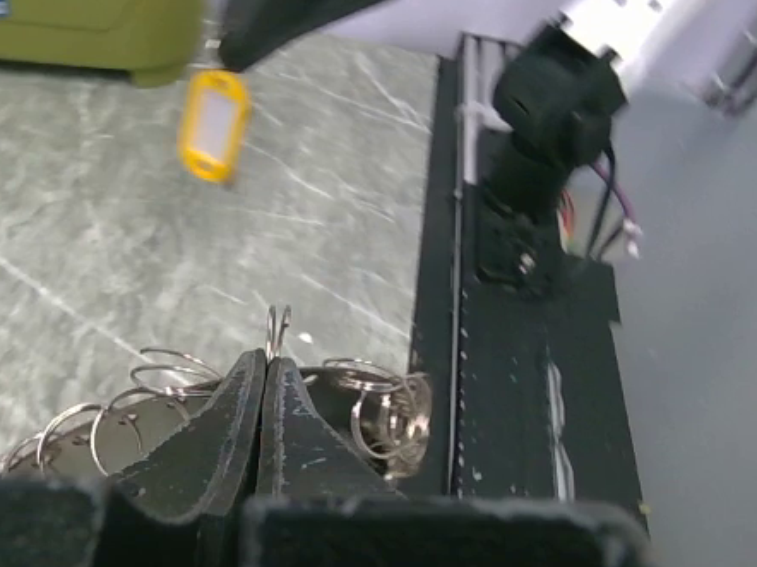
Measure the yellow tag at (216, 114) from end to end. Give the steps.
Physical size ≈ 3.8 cm
Opposite edges: (203, 177), (225, 72)
Size in pixels = sqrt((225 - 203)^2 + (177 - 72)^2) = 107 px
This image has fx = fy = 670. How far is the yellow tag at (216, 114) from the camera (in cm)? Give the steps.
Depth = focal length * physical size / size in pixels = 670 * 3.8 / 107 = 23.8 cm
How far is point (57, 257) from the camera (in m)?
0.484
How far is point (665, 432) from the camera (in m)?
0.448
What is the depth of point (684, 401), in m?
0.467
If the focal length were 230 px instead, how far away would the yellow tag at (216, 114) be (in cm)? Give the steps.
Depth = focal length * physical size / size in pixels = 230 * 3.8 / 107 = 8.2 cm
